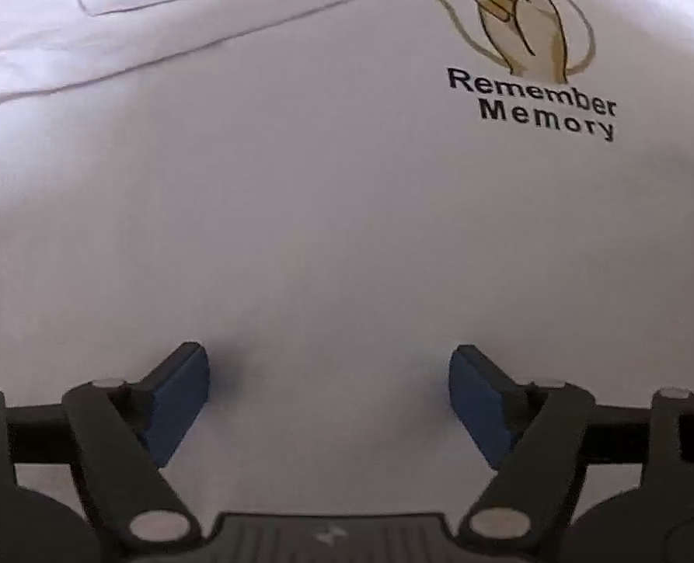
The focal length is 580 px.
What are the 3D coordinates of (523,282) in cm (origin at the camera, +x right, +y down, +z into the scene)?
(5.6, 0.1, 17.8)

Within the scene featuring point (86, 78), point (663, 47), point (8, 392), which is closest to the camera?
point (8, 392)

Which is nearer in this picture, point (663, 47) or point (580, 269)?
point (580, 269)

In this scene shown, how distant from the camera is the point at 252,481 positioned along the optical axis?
0.141 metres

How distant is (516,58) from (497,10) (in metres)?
0.031

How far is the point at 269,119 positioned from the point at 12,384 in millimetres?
117

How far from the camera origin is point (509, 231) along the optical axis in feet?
0.610

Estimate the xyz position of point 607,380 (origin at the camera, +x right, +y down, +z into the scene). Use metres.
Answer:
(0.082, 0.033, 0.169)

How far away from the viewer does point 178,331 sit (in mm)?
154

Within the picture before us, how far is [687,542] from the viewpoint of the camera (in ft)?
0.184

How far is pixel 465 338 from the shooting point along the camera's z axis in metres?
0.168

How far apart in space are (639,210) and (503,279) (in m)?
0.072

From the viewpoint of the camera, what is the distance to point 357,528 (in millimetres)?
65

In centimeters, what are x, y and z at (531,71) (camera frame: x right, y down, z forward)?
(7.7, -8.5, 22.1)

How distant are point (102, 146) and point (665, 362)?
7.92 inches

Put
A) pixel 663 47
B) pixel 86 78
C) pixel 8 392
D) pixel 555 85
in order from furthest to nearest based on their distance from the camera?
pixel 663 47 > pixel 555 85 > pixel 86 78 > pixel 8 392

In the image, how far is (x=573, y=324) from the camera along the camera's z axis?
0.176 meters

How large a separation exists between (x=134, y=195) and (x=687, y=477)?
16.1cm

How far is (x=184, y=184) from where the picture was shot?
0.173 meters

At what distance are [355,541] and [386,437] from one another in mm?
90

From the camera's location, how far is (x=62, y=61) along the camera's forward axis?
0.183 meters

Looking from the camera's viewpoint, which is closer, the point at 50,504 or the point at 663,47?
the point at 50,504

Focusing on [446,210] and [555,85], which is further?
[555,85]
